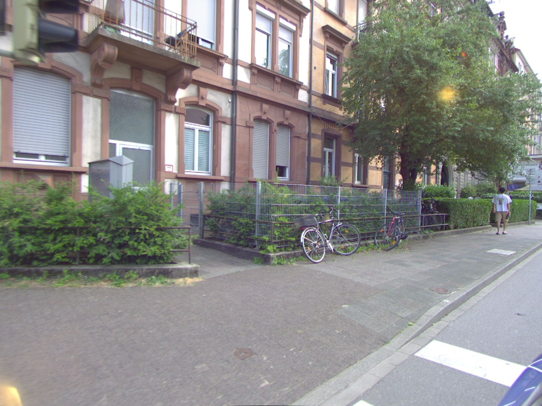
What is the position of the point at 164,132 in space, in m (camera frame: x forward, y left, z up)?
(9.39, 2.99, 1.90)

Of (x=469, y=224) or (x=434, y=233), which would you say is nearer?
(x=434, y=233)

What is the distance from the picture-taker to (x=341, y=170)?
51.3 feet

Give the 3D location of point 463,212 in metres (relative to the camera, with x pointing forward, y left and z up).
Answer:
(12.54, -7.14, -0.35)

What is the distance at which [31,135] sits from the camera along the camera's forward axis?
7399mm

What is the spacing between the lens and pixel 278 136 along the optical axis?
41.6 ft

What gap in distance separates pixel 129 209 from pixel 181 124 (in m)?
5.14

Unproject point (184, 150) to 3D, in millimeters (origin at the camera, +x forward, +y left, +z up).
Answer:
(10090, 2610, 1513)

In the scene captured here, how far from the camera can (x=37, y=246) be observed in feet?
16.2

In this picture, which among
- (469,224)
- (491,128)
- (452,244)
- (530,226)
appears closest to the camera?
(452,244)

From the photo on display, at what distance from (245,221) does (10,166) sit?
499cm

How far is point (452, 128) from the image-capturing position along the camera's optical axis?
9681 mm

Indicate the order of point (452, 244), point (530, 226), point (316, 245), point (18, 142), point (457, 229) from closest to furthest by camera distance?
point (316, 245), point (18, 142), point (452, 244), point (457, 229), point (530, 226)

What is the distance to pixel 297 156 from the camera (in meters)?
13.1

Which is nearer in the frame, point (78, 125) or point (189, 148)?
point (78, 125)

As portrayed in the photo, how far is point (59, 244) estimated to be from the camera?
491 cm

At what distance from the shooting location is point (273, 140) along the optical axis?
1226cm

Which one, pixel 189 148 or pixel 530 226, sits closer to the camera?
pixel 189 148

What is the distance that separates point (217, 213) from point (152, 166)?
2948 mm

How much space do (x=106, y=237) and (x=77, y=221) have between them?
45 centimetres

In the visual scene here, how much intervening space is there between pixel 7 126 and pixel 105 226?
3.91 m

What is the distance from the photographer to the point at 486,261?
7.33 meters

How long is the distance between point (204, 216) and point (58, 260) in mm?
3496
